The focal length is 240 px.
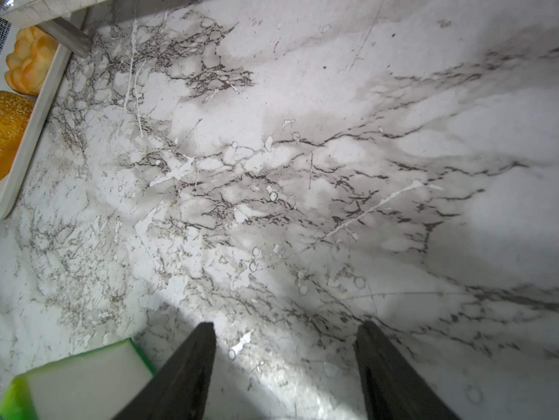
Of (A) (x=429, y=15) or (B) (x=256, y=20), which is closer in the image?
(A) (x=429, y=15)

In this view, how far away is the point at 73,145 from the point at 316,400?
0.331 metres

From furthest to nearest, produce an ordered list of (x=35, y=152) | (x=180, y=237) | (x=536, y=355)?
(x=35, y=152) → (x=180, y=237) → (x=536, y=355)

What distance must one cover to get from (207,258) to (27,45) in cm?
39.5

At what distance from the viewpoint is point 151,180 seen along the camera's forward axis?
19.7 centimetres

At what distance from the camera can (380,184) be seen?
0.380ft

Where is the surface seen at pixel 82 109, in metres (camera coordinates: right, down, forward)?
(-0.227, -0.108, 0.274)

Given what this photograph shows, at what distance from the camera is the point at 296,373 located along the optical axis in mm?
119

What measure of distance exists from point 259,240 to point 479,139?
11.7cm

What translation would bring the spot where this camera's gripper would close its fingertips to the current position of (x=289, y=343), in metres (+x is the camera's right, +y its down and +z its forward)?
(0.002, 0.016, 0.027)

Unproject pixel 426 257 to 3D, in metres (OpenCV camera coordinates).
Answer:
(0.065, 0.019, 0.102)

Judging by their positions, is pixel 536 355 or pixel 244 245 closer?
pixel 536 355

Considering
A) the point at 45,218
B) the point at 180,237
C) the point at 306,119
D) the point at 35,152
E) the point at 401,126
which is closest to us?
the point at 401,126

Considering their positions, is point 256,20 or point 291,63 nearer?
point 291,63

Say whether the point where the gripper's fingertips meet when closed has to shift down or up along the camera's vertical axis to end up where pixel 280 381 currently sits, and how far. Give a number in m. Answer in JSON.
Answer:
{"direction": "down", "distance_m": 0.033}

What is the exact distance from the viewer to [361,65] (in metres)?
0.131

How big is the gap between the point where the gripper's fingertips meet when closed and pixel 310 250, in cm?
4.3

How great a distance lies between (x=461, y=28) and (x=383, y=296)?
126 millimetres

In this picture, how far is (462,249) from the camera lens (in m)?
0.097

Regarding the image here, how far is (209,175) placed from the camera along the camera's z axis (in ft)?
0.553

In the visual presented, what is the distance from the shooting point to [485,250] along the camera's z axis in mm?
94

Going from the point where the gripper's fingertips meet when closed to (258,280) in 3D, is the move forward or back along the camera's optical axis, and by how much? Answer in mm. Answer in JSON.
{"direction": "forward", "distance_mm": 41}

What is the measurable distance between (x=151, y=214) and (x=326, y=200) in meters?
0.142

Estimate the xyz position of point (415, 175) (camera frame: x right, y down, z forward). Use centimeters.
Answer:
(6.5, -1.5, 10.9)

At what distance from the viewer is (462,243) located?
98 millimetres

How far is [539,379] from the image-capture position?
8.2cm

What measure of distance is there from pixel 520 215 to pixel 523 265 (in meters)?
0.018
